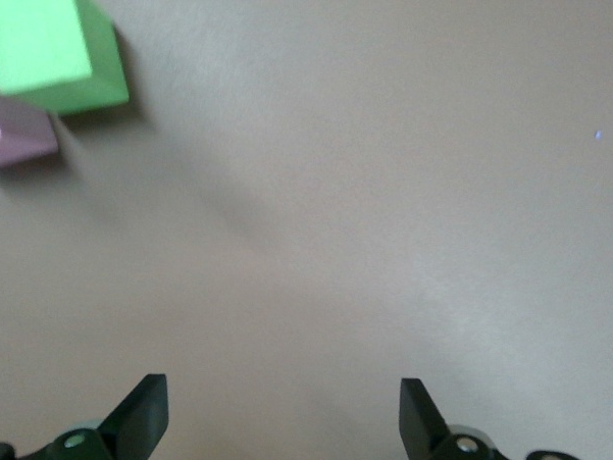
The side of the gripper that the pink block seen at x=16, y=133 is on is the left.
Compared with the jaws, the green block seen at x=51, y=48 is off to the left.
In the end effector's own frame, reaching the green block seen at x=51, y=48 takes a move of 15.0 centimeters left, 17.9 centimeters up and 9.5 centimeters forward.
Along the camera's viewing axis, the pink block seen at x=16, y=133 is 26.6 centimeters out.
